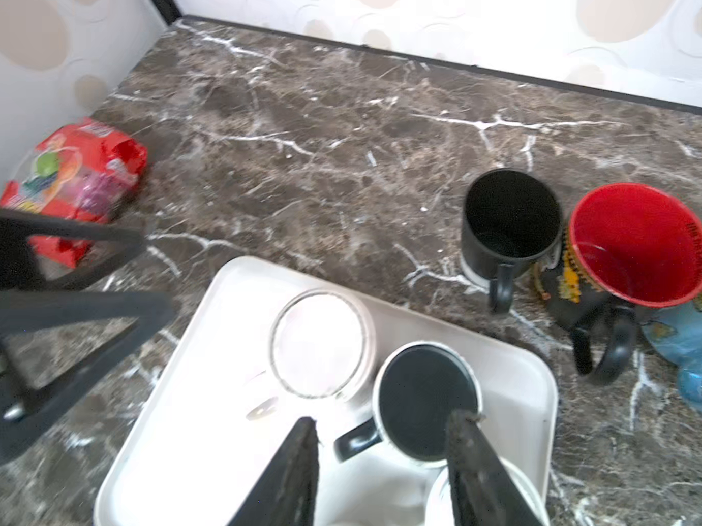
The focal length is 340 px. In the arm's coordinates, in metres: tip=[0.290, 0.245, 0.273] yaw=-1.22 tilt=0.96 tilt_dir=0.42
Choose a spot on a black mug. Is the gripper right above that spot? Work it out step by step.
Black mug: at (426, 402)
Where the gripper would land: (404, 430)
Error right in the picture ~ 0.017 m
Error up in the picture ~ 0.016 m
Picture right, in the arm's axes = (cos(yaw), sin(yaw)) = (cos(-1.22), sin(-1.22)) = (0.344, -0.939)
Picture up, in the arm's axes = (-sin(yaw), cos(yaw)) = (0.939, 0.344)
Move = error right * picture right + error up * picture up = 0.017 * (0.344, -0.939) + 0.016 * (0.939, 0.344) = (0.021, -0.010) m
New position = tip + move = (0.290, 0.245) + (0.021, -0.010) = (0.311, 0.235) m
Length of the move = sqrt(0.021**2 + (-0.010)**2) = 0.023 m
Lined up (within 0.02 m)? 0.023 >= 0.02, so no
